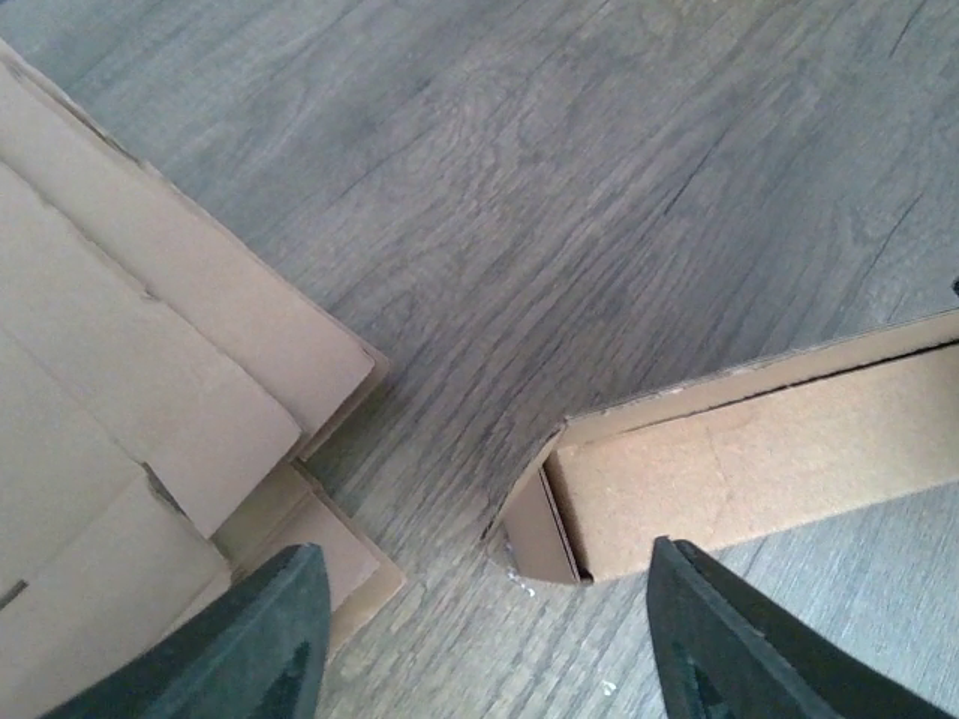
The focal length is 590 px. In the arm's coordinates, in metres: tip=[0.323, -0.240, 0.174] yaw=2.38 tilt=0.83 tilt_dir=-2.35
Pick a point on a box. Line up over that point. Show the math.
Box: pixel (770, 445)
Going straight down, the gripper lands at: (483, 595)
Offset right in the image ≈ 0.064 m
Offset up in the image ≈ 0.030 m
Image right, in the arm's axes = (cos(yaw), sin(yaw)) = (cos(2.38), sin(2.38)) = (-0.724, 0.690)
Image up, in the arm's axes = (-sin(yaw), cos(yaw)) = (-0.690, -0.724)
Move = offset right × image right + offset up × image up = 0.064 × (-0.724, 0.690) + 0.030 × (-0.690, -0.724) = (-0.067, 0.022) m
Goal = tip + move = (0.323, -0.240) + (-0.067, 0.022) = (0.256, -0.218) m
Length of the move = √((-0.067)² + 0.022²) = 0.071 m
Lined up before moving (within 0.02 m)? 0.071 ≥ 0.02, so no
